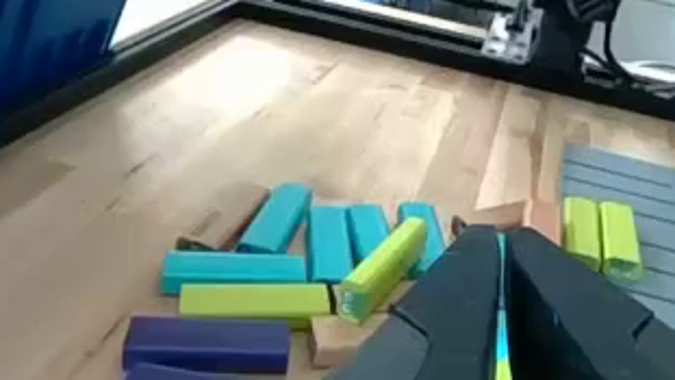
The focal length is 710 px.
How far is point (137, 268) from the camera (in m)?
0.38
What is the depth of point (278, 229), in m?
0.41
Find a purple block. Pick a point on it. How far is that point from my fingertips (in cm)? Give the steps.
Where the fingertips would meet: at (495, 256), depth ≈ 11.0 cm
Purple block: at (192, 344), depth ≈ 32.2 cm
Ahead = object depth - fingertip depth = 32.2 - 11.0 = 21.2 cm
Right of the fingertips ≈ -12.0 cm
Down from the fingertips ≈ 7.8 cm
Straight-line distance = √(ahead² + right² + down²) = √(21.2² + (-12.0)² + 7.8²) = 25.6 cm
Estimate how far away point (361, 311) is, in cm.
35.1
